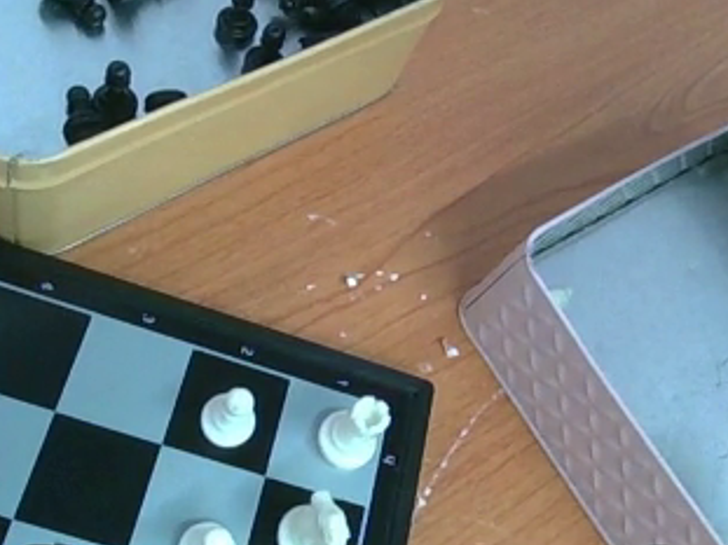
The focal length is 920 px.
The camera sees the spot at <277, 431> at a depth of 10.8 in.
Relative to the camera, the spot at <378, 443> sits at a depth of 11.2 in.
The range from the camera to the spot at <694, 113> is 16.4 in.
Relative to the camera, the spot at <572, 19> sits at a depth of 16.5 in.
distance from the spot at <572, 19> to the spot at <150, 256> is roughly 9.1 in
The distance separating the spot at <303, 61> and the spot at <364, 377> is roughly 4.0 in.
The estimated depth of the spot at <150, 256> from the camera is 12.0 in.
